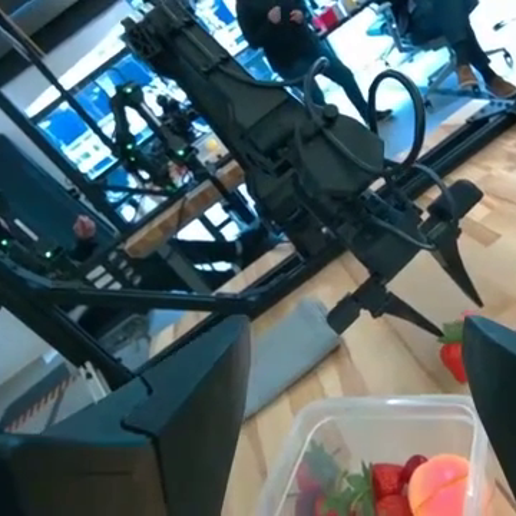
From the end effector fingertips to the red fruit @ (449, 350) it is 32.9cm.
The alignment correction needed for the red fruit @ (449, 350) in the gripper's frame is 10.0cm to the right and 16.8cm down.
